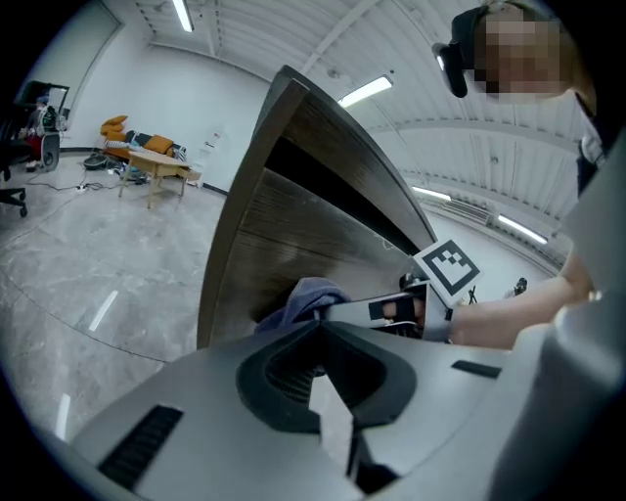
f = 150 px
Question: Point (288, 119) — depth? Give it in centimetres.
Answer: approx. 10.1 cm

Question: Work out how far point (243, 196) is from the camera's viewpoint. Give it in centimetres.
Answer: approx. 11.8 cm

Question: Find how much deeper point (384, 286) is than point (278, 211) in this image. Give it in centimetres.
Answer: approx. 20.6 cm

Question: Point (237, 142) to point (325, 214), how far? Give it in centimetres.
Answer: approx. 365.9 cm

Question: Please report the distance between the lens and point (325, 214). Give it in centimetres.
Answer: approx. 16.7 cm

